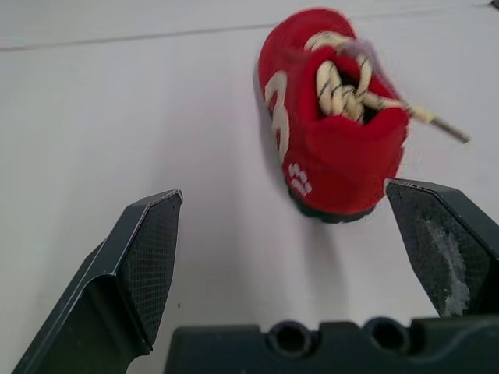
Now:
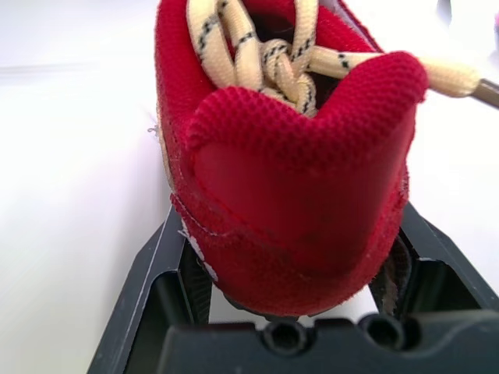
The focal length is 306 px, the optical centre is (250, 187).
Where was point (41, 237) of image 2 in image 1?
[157, 146]
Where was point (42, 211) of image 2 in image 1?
[153, 132]
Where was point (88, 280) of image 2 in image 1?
[190, 169]
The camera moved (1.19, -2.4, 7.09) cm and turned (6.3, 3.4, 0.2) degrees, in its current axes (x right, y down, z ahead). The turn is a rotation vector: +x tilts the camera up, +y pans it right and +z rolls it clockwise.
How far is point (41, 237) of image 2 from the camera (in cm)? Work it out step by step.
Same point in image 1: (157, 146)
Lens distortion: small
Corrected for the turn = (157, 146) rotated by (-6.3, -3.4, -0.2) degrees = (138, 180)
Disparity in x = 138 − 41 = 97 px
Pixels from centre = 138 − 250 = -112 px
Depth = (focal length × move right − pixels from centre × move ahead) / disparity = (306 × 1.19 − (-112) × 7.09) / 97 = (364.14 − (-794.08)) / 97 = 1158.22 / 97 = 11.9 cm
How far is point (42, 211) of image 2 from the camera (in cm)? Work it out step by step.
Same point in image 1: (153, 132)
Lens distortion: small
Corrected for the turn = (153, 132) rotated by (-6.3, -3.4, -0.2) degrees = (134, 166)
Disparity in x = 134 − 42 = 92 px
Pixels from centre = 134 − 250 = -116 px
Depth = (focal length × move right − pixels from centre × move ahead) / disparity = (306 × 1.19 − (-116) × 7.09) / 92 = (364.14 − (-822.44)) / 92 = 1186.58 / 92 = 12.9 cm
